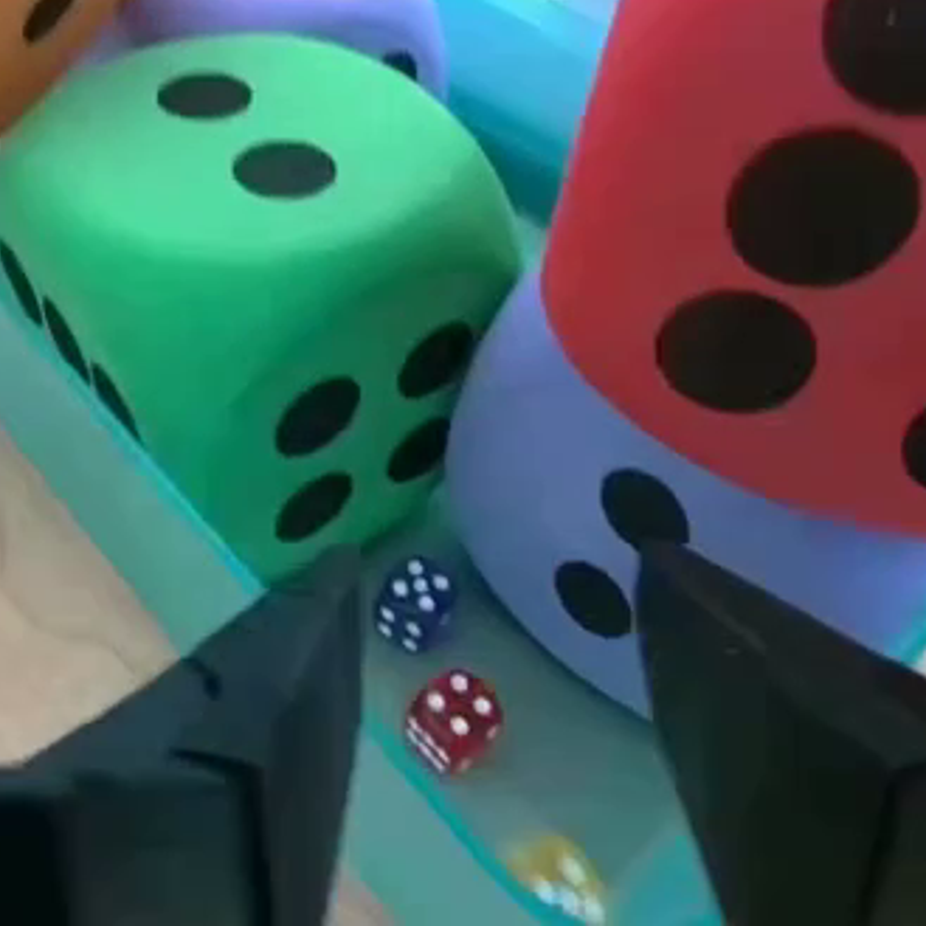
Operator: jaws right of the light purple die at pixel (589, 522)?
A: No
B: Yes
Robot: A: No
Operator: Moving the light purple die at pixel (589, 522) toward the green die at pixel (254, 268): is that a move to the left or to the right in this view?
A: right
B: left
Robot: B: left
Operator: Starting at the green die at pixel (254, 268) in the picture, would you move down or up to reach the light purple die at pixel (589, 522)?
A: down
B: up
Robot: A: down
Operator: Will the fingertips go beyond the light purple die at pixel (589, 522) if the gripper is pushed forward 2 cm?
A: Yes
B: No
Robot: B: No
